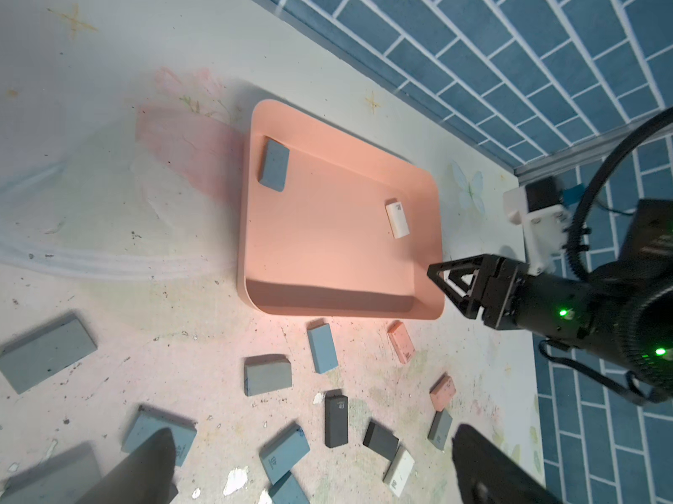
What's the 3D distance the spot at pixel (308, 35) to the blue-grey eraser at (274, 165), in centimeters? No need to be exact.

Approximately 20 cm

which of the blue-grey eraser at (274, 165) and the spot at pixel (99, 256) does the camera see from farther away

The blue-grey eraser at (274, 165)

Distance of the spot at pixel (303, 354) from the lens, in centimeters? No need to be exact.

Approximately 29 cm

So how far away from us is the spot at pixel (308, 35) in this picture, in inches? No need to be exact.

Approximately 15 in

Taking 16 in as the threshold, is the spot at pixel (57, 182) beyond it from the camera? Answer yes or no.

No

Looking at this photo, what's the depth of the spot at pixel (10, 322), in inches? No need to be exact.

Approximately 6 in

